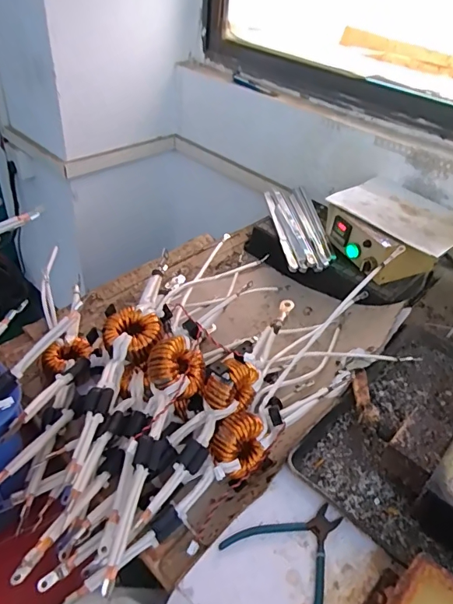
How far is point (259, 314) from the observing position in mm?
858

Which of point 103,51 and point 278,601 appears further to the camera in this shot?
point 103,51

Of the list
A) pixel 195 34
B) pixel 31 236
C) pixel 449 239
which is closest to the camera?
pixel 449 239

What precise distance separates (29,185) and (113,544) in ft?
4.056

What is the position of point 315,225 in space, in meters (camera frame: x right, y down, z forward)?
(0.204, -0.175, 1.005)

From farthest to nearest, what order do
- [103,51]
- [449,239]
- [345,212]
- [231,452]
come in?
[103,51] → [345,212] → [449,239] → [231,452]

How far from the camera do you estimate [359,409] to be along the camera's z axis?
0.627 m

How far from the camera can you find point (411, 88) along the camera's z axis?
3.139 ft

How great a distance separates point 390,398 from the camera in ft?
2.257

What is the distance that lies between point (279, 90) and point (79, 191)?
61.0 centimetres

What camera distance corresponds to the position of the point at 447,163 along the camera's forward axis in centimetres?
88.8

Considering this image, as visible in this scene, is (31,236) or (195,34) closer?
(195,34)

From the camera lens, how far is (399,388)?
0.709 metres

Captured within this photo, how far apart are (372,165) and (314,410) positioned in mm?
630

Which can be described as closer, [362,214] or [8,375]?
[8,375]

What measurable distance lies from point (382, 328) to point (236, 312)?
27.2cm

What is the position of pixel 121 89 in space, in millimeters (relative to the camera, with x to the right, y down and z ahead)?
(-293, -598, 1246)

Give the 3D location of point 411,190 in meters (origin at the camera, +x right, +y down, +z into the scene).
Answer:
(0.410, -0.247, 0.968)

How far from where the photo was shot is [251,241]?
102.4cm

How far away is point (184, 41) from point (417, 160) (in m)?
0.780

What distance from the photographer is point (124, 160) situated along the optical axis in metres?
1.319

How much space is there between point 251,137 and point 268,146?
0.220 ft

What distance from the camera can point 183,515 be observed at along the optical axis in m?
0.507
